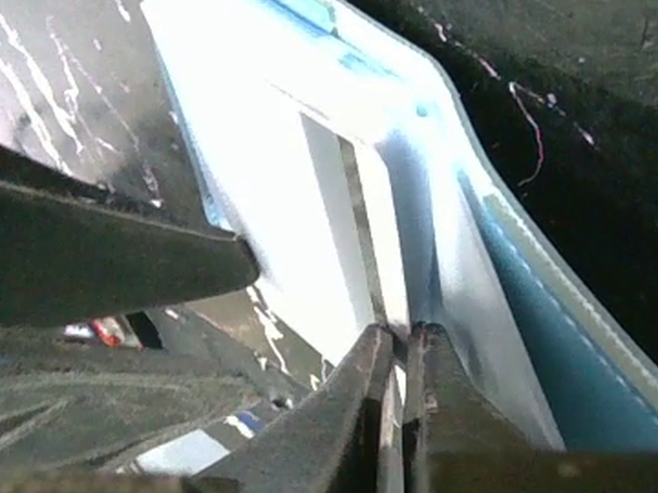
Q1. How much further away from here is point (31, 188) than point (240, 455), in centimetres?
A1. 8.6 centimetres.

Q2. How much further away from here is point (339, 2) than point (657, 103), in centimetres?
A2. 3.3 centimetres.

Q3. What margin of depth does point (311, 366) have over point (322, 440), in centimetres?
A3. 15.8 centimetres.

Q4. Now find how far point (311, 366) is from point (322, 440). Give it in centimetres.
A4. 15.9 centimetres.

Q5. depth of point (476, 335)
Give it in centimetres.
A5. 13.1 centimetres.

